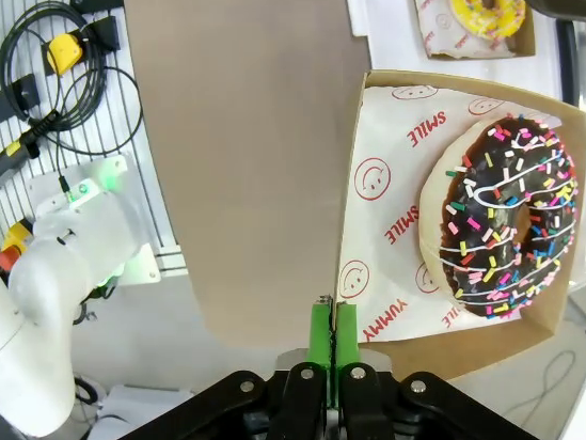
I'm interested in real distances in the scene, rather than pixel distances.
* **est. distance point x=364, y=64 to point x=278, y=83:** 10.0 centimetres
* **point x=56, y=198 depth (from camera):** 60.2 centimetres
* **depth reading for point x=422, y=30:** 37.1 centimetres
